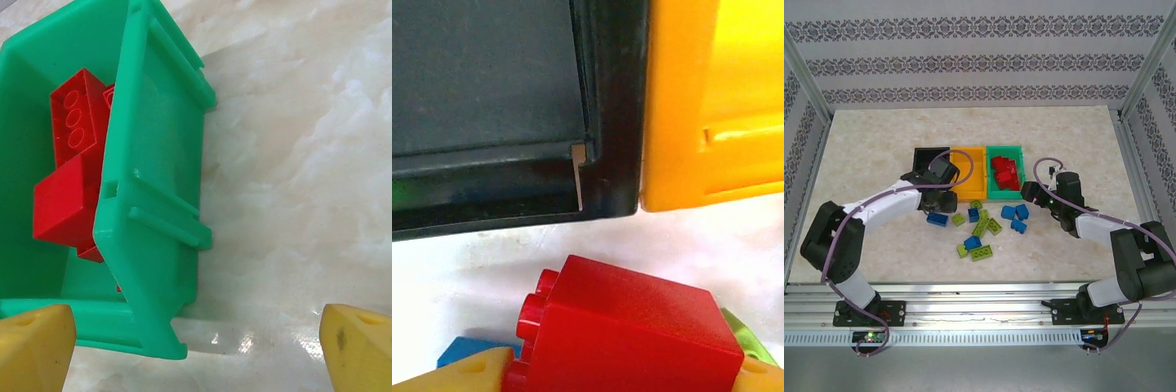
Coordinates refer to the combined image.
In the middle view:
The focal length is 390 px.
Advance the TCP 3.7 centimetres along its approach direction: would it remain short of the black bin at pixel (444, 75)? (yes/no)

yes

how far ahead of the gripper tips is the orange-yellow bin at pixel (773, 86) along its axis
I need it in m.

about 0.071 metres

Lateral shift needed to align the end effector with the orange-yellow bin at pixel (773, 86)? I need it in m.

right by 0.056 metres

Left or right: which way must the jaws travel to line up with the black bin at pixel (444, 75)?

left

